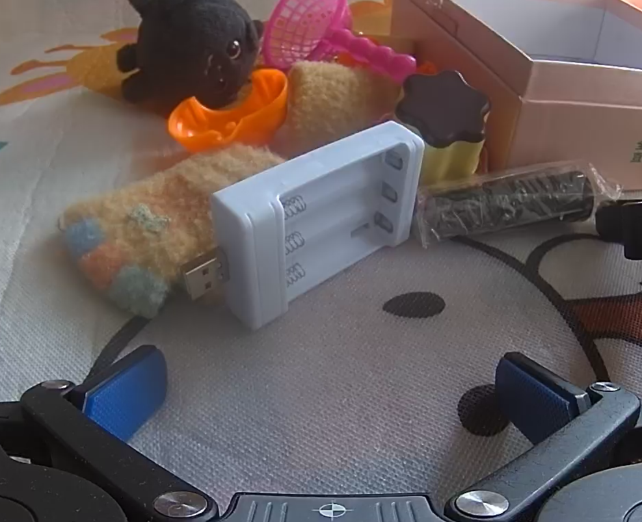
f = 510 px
> What's the camera depth reading for the spot at (338, 365)? Use metres. Just the number.
0.158
> Not the pixel distance, the real one: how far is the spot at (297, 445) from the spot at (338, 365)? Use metres. Just the number.
0.031
> How far is the spot at (591, 13) located from the spot at (563, 445)? Use metres. Just the number.
0.401
> The spot at (381, 110) is how far from the camera? Use metres. Just the number.
0.233
> Please tell me whether the spot at (563, 445) or the spot at (591, 13) is farther from the camera.
spot at (591, 13)
> Which lies at the greater depth: the spot at (608, 245) or the spot at (297, 445)?
spot at (608, 245)
> From the camera, how far is the spot at (596, 147)? Use metres. Just the number.
0.211
> How far is the spot at (381, 110) to the spot at (608, 245)? Use metres. Just the number.
0.124
